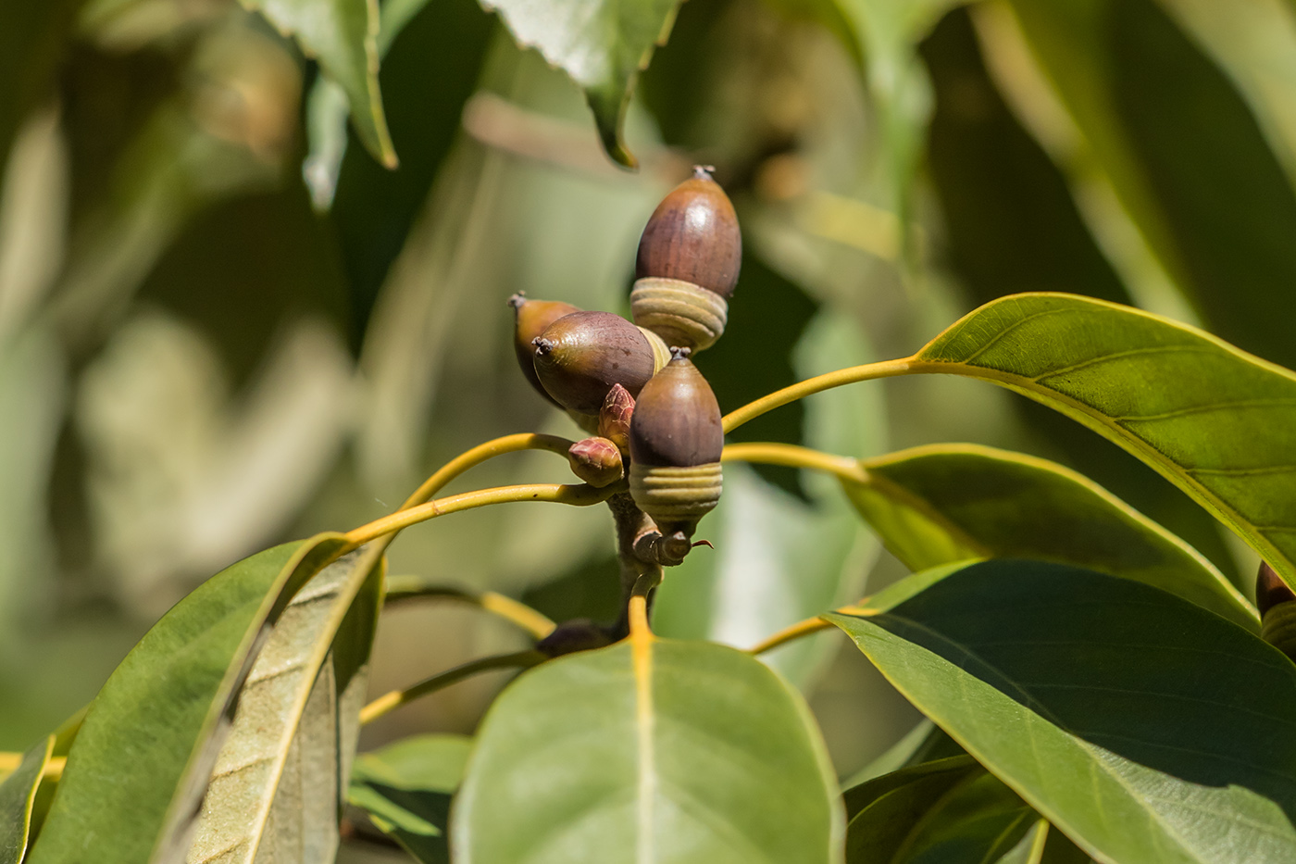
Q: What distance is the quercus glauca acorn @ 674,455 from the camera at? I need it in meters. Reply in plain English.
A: Looking through the camera, the quercus glauca acorn @ 674,455 is about 0.15 meters away.
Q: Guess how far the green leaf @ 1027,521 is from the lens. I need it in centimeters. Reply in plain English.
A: The green leaf @ 1027,521 has a depth from the camera of 20 centimeters.
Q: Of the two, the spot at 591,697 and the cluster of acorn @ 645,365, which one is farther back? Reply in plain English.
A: Between the spot at 591,697 and the cluster of acorn @ 645,365, the greater distance from the camera belongs to the cluster of acorn @ 645,365.
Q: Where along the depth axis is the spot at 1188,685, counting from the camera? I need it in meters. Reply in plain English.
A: In camera coordinates, the spot at 1188,685 has a depth of 0.16 meters.
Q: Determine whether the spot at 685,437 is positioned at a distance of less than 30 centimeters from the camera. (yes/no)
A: yes
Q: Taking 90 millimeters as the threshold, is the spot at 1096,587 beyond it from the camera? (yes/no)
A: yes
